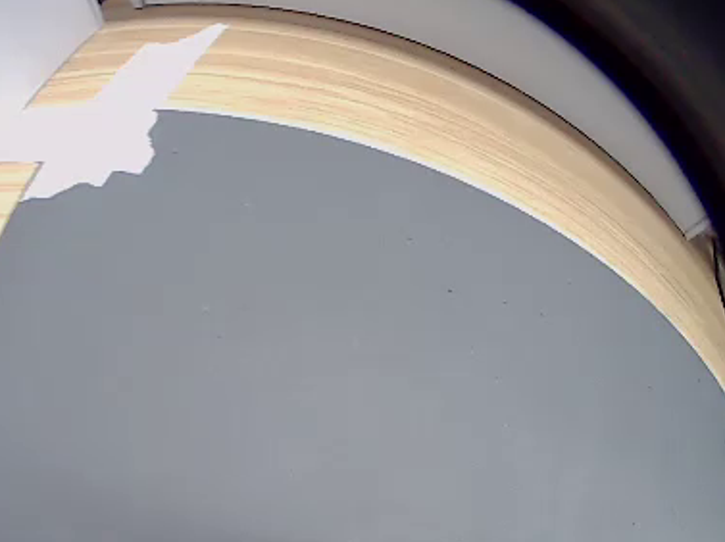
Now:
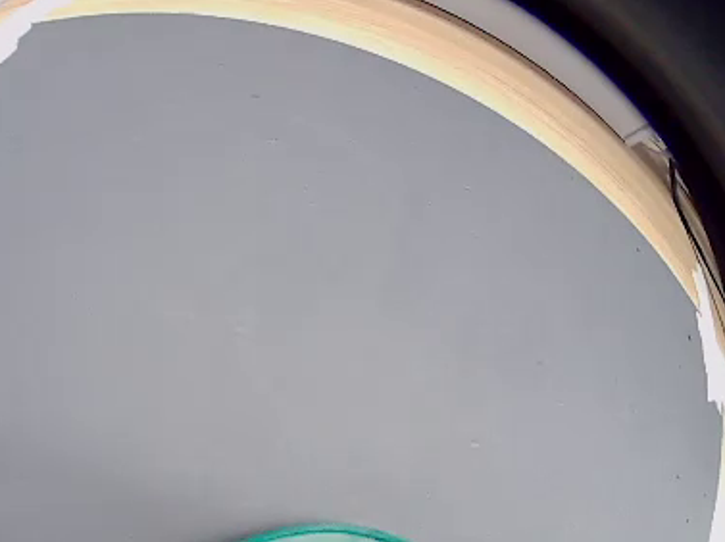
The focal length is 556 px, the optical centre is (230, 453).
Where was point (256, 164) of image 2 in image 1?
[465, 380]
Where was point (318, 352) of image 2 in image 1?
out of view
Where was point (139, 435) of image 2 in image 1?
out of view
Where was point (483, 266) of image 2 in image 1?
[608, 454]
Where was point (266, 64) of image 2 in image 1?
[451, 239]
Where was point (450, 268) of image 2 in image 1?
[589, 463]
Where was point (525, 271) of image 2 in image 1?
[632, 449]
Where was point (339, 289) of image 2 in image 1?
[523, 499]
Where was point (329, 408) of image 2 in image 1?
out of view
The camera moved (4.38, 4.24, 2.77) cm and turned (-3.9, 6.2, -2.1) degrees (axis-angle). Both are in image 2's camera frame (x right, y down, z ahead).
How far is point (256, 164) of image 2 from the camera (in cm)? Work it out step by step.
Match in image 1: (465, 380)
Lens distortion: too large to triangulate
Depth: about 11.3 cm
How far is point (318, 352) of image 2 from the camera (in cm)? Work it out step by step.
Match in image 1: out of view, so can't triangulate
Depth: about 11.3 cm
